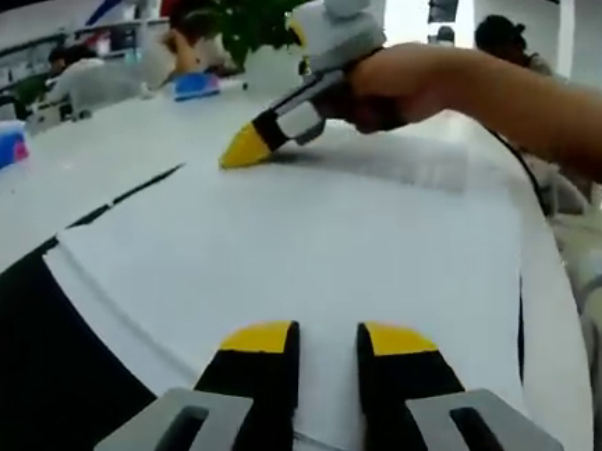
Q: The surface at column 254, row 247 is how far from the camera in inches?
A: 6.9 inches.
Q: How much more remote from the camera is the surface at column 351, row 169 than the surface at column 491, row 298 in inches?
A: 5.5 inches.
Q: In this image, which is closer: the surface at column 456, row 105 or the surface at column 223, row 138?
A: The surface at column 456, row 105.
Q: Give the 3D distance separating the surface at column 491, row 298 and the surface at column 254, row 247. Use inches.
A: 5.4 inches.
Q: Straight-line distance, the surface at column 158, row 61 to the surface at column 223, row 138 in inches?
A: 41.3 inches.
